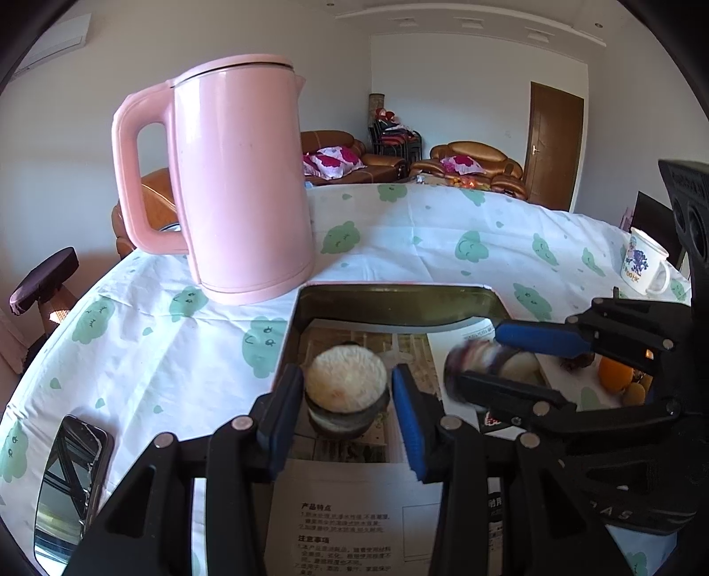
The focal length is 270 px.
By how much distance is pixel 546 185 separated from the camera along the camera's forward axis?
298.5 cm

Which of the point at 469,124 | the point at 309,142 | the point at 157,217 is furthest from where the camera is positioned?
the point at 469,124

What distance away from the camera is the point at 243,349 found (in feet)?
0.658

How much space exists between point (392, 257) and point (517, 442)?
0.267m

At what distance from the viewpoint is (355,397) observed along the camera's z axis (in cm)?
10.4

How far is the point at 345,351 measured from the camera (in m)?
0.120

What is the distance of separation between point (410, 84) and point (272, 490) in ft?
15.763

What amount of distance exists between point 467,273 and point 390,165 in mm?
3208

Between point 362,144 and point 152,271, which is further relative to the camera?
point 362,144

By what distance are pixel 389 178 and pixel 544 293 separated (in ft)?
9.707

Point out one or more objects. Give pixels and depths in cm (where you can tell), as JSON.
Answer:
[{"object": "mug", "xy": [643, 266]}, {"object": "tin tray", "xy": [399, 301], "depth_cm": 20.0}, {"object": "orange fruit", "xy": [613, 374]}]

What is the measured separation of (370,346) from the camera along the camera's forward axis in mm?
202

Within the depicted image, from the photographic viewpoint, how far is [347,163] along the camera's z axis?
2603 mm

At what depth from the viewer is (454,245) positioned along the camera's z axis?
0.338 metres

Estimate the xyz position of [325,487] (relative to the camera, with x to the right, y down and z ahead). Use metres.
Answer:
(-0.011, 0.097, 0.119)

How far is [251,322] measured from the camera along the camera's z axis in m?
0.227

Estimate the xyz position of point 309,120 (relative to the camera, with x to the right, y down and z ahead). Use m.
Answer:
(-0.465, -2.244, 2.766)

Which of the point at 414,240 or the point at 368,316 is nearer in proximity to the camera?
the point at 368,316
